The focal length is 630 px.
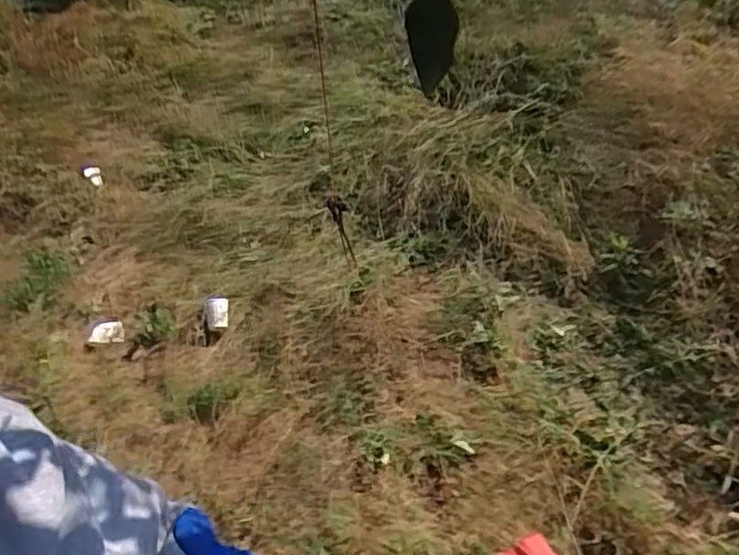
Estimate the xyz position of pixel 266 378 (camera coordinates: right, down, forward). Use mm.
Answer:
(-251, 247, 1535)

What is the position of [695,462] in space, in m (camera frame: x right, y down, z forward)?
(0.654, 0.370, 1.257)

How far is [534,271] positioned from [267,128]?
47.94 inches

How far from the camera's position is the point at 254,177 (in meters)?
2.19

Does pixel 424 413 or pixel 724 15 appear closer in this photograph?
pixel 424 413

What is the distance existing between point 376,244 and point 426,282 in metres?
0.21

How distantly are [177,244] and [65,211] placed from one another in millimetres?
412

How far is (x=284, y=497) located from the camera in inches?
51.26

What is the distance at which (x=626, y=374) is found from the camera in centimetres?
142.6

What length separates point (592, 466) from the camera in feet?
4.09

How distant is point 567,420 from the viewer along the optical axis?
1.35 meters

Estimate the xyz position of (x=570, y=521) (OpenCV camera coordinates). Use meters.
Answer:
(0.392, 0.475, 1.222)

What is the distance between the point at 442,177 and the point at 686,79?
0.82 metres

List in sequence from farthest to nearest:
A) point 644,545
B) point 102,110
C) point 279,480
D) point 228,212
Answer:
point 102,110 → point 228,212 → point 279,480 → point 644,545

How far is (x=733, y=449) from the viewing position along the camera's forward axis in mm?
1192

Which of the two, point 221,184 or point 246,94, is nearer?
point 221,184

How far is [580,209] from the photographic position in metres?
1.80

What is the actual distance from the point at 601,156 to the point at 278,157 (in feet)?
3.64

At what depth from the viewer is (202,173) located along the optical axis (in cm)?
212.8

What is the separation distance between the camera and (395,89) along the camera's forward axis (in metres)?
2.73

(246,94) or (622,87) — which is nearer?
(622,87)

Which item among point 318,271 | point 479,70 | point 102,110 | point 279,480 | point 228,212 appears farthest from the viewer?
point 102,110

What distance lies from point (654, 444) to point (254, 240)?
3.965 ft
